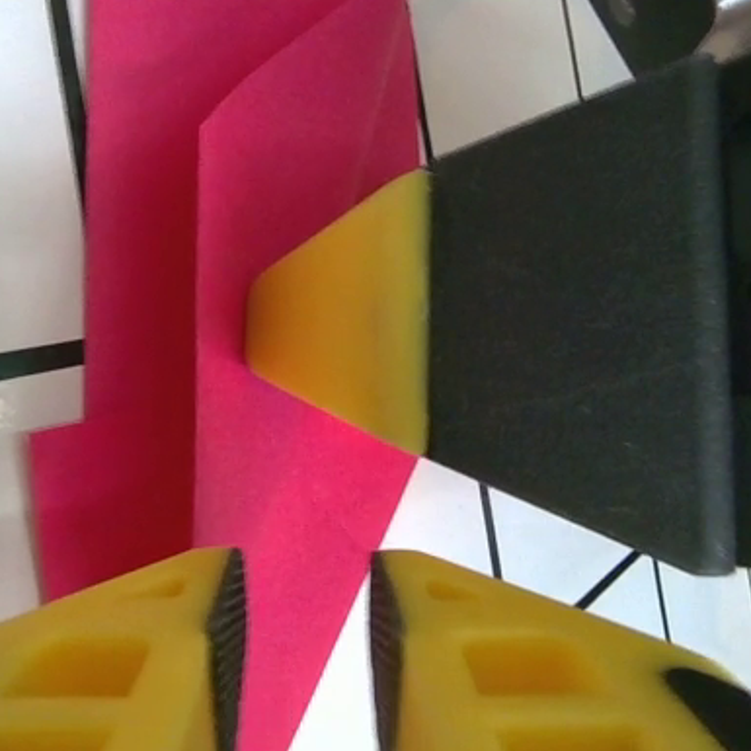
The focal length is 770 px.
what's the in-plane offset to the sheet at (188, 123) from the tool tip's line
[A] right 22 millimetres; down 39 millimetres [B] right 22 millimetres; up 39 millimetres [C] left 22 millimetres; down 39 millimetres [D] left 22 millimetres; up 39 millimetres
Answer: D
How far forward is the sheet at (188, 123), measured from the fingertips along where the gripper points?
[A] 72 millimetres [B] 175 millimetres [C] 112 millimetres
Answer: A
